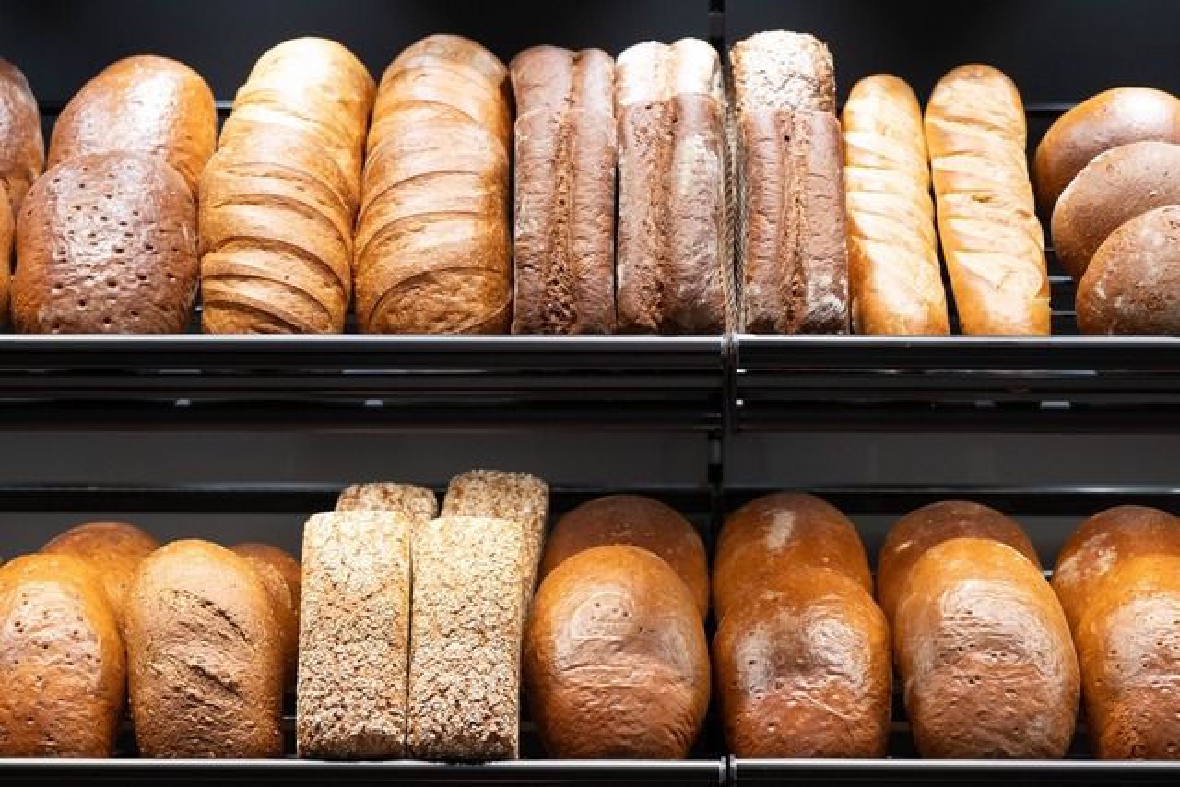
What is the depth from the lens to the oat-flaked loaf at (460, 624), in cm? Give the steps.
Edges: (470, 516), (464, 760)
Actual size parallel to the image plane ≈ 30.7 cm
Size in pixels = √((470 − 464)² + (760 − 516)²) = 244 px
Focal length ≈ 1590 px
Depth = focal length × actual size / size in pixels = 1590 × 30.7 / 244 = 200.1 cm
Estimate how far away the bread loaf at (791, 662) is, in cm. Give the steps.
Edges: (801, 566), (801, 757)
Actual size parallel to the image plane ≈ 24.6 cm
Size in pixels = 757 − 566 = 191 px
Depth = focal length × actual size / size in pixels = 1590 × 24.6 / 191 = 204.8 cm
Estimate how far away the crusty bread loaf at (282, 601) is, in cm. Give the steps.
Edges: (236, 544), (293, 685)
Actual size parallel to the image plane ≈ 21.5 cm
Size in pixels = √((293 − 236)² + (685 − 544)²) = 152 px
Depth = focal length × actual size / size in pixels = 1590 × 21.5 / 152 = 224.9 cm
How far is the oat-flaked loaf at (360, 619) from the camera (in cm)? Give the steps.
Edges: (357, 511), (349, 758)
Actual size parallel to the image plane ≈ 31.1 cm
Size in pixels = √((357 − 349)² + (758 − 511)²) = 247 px
Depth = focal length × actual size / size in pixels = 1590 × 31.1 / 247 = 200.2 cm
